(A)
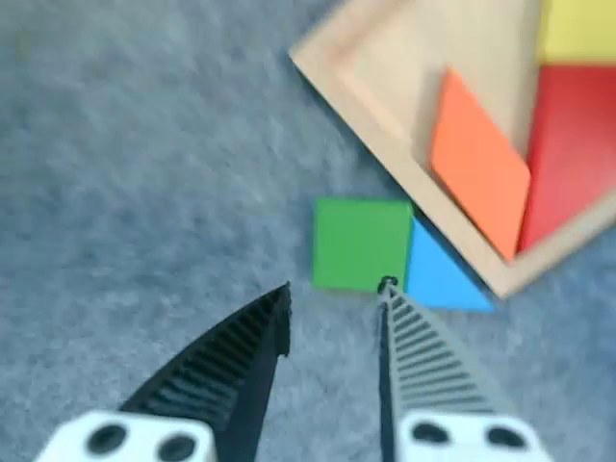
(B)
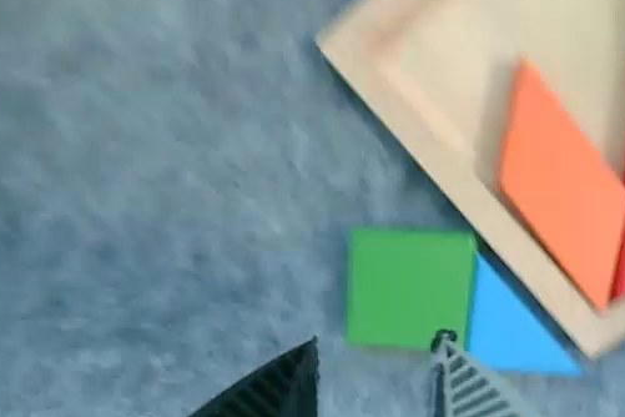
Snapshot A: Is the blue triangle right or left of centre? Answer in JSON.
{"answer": "right"}

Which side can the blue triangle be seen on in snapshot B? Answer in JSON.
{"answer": "right"}

